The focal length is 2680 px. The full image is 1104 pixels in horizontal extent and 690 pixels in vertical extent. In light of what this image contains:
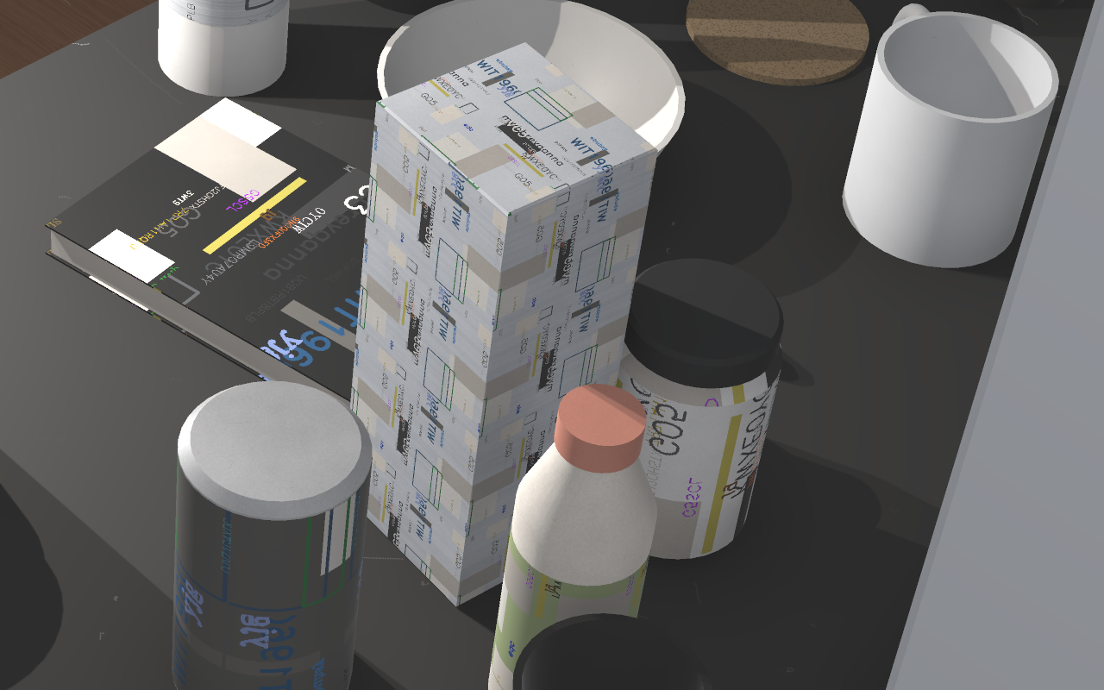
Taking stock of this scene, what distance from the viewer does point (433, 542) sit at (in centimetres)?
101.8

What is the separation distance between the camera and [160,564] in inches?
40.29

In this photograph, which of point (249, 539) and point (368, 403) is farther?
point (368, 403)

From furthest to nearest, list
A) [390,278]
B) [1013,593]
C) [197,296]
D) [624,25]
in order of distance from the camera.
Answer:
[624,25] > [197,296] > [390,278] > [1013,593]

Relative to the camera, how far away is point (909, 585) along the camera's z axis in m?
1.06

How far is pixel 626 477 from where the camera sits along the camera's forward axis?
35.75 inches

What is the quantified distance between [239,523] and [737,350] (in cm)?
20.6

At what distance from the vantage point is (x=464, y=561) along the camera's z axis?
3.304 feet

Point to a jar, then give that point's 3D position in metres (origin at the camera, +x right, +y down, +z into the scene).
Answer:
(701, 395), at (0.055, 0.019, 0.992)

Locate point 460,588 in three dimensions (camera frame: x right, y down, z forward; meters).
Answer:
(-0.035, 0.093, 1.017)

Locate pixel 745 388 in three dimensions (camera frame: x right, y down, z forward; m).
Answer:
(0.072, 0.016, 0.997)

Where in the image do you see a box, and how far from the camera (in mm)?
[487,296], 921 mm

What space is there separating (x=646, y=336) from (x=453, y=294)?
8.6cm

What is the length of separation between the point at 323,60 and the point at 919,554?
0.39 meters

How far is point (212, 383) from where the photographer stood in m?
1.10

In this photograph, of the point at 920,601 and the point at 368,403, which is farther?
the point at 368,403

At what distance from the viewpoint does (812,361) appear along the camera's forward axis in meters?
1.15

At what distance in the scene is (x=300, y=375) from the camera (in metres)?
1.09

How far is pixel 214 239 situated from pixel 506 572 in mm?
262
